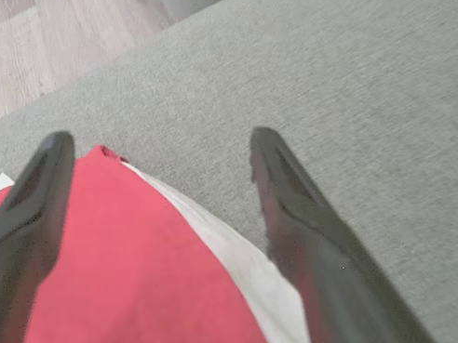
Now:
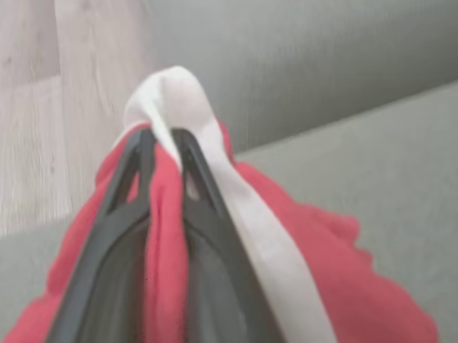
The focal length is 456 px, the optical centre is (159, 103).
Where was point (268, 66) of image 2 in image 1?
out of view
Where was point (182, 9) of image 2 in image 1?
out of view
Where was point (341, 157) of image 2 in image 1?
out of view
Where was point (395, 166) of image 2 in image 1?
out of view
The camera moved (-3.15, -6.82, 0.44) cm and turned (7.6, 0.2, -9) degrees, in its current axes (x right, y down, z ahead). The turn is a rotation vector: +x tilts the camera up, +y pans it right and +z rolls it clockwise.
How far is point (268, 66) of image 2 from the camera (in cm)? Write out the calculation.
In image 1: out of view, so can't triangulate
Estimated depth ≈ 51.9 cm
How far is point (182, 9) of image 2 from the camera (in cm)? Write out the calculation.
In image 1: out of view, so can't triangulate
Estimated depth ≈ 67.9 cm
